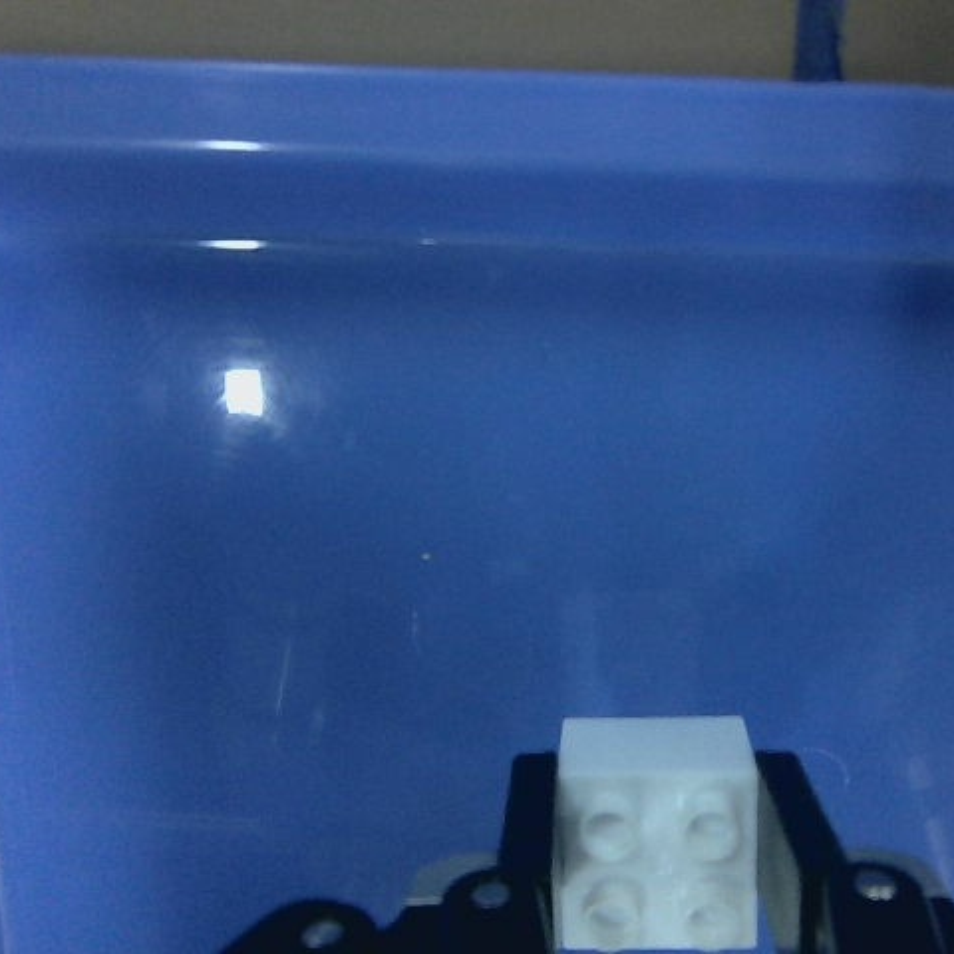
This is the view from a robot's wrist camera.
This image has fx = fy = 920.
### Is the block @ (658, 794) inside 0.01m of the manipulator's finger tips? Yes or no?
no

